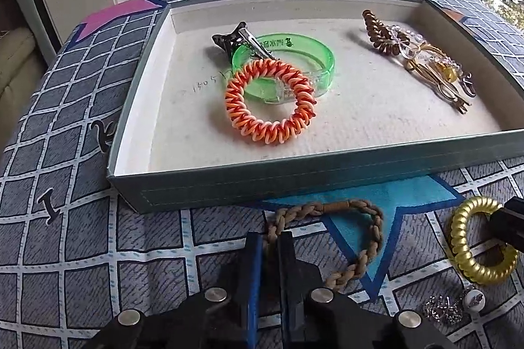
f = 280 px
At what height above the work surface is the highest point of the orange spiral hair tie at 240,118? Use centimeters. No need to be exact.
3 cm
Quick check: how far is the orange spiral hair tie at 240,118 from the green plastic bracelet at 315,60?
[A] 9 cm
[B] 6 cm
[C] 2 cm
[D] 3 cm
A
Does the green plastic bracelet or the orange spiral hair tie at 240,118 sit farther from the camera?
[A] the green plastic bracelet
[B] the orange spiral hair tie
A
